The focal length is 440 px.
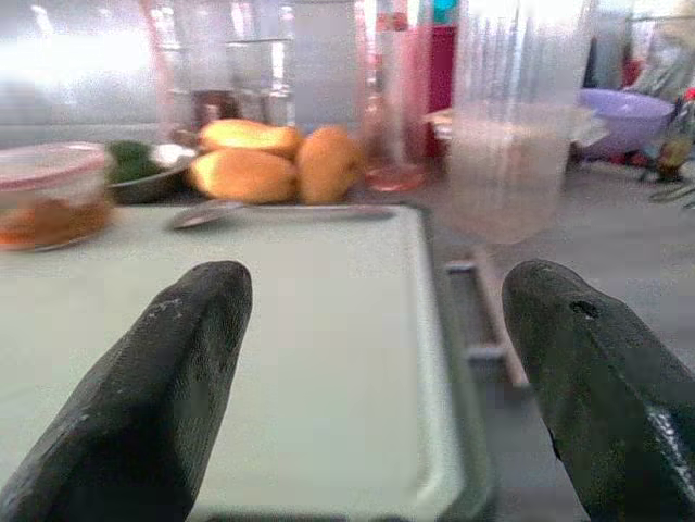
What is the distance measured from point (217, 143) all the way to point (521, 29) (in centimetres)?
32.4

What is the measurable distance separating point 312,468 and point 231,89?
0.489 meters

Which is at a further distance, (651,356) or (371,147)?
(371,147)

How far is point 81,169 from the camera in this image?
31.8 centimetres

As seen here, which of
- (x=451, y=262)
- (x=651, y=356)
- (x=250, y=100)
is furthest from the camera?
(x=250, y=100)

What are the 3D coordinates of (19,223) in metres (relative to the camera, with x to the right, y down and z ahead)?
(-0.234, -0.026, 0.305)

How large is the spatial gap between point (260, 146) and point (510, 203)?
0.255 m

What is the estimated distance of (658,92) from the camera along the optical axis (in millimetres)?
575

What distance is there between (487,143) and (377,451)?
23.9 cm

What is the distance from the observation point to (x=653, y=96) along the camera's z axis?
1.895 ft

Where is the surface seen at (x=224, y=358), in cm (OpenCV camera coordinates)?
(-2.4, 1.8, 8.2)

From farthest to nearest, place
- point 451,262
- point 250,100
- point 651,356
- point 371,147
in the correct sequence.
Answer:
point 250,100 → point 371,147 → point 451,262 → point 651,356

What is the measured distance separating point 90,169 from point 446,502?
0.325 m

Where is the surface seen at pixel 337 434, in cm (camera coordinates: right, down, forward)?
(-0.6, 6.8, 17.1)

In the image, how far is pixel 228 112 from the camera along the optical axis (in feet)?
1.785

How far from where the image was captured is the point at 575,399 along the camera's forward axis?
2.79 inches

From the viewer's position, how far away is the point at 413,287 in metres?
0.260

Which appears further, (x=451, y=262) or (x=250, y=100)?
(x=250, y=100)

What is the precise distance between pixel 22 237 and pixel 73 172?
0.193 ft

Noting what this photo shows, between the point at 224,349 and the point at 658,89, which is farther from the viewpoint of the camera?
the point at 658,89

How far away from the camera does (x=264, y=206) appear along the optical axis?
38.0 cm

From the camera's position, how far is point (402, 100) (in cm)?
42.1

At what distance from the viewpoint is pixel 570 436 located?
7.3 cm
